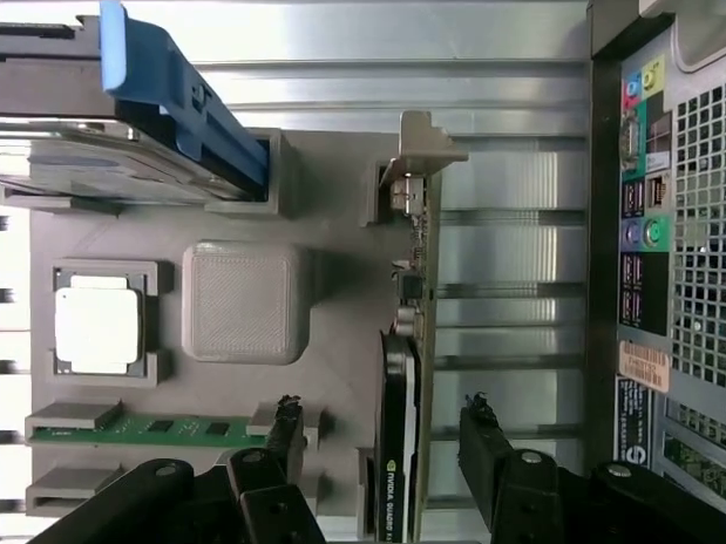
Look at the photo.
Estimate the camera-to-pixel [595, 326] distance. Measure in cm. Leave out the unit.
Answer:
23.6
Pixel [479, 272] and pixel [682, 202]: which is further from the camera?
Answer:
pixel [479, 272]
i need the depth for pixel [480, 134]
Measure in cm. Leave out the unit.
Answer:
24.8
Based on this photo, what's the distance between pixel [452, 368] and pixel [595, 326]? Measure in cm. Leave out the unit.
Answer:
7.7
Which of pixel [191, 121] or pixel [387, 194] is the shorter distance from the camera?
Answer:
pixel [191, 121]
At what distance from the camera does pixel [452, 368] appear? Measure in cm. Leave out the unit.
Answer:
25.5
